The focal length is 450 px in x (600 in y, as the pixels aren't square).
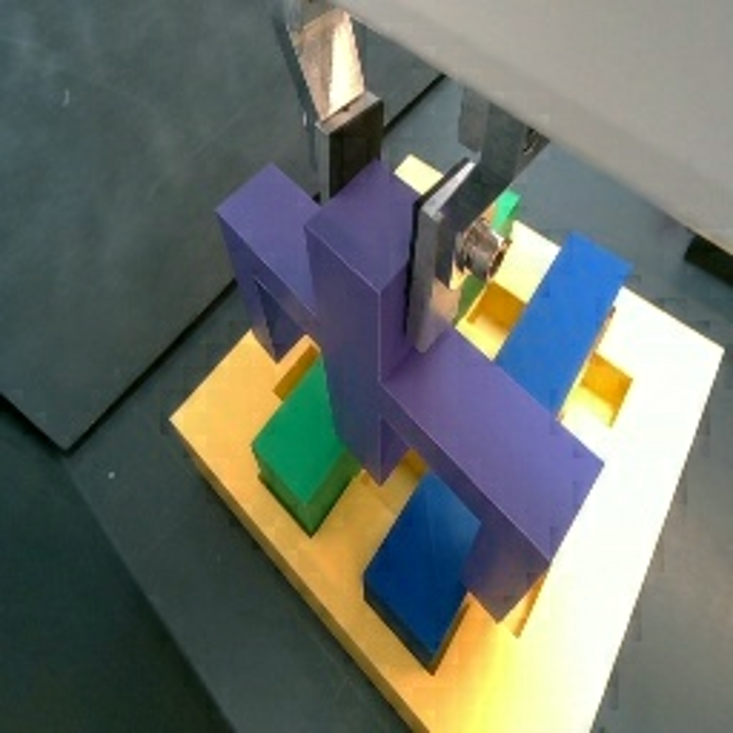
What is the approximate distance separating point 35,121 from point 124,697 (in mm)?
271

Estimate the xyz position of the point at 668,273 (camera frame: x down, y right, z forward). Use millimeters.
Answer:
(-58, 252, 360)

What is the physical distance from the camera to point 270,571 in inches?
10.54

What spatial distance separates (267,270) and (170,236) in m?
0.200

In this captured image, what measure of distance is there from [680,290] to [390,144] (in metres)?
0.270

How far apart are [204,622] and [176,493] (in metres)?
0.068

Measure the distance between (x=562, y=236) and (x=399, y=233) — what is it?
30.9cm

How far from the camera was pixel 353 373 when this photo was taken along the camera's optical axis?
15.8cm

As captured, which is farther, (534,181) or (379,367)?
(534,181)

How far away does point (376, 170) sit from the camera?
13.8cm

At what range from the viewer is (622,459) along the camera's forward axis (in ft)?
0.767

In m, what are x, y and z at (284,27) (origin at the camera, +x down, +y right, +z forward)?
(-0.066, -0.019, 0.114)

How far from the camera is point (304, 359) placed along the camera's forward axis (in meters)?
0.275

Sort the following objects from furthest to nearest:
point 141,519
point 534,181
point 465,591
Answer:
point 534,181 → point 141,519 → point 465,591

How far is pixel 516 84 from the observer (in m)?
0.063

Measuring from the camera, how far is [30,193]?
0.948 ft

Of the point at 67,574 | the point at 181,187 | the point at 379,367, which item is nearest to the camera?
the point at 379,367

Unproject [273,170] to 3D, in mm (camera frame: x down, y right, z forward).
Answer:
(-64, -36, 193)

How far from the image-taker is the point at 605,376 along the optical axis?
26.7 centimetres

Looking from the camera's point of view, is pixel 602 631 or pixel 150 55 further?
pixel 150 55

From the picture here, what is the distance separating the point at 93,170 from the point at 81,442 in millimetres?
143

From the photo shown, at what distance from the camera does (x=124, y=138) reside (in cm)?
31.8

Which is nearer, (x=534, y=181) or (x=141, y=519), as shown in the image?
(x=141, y=519)
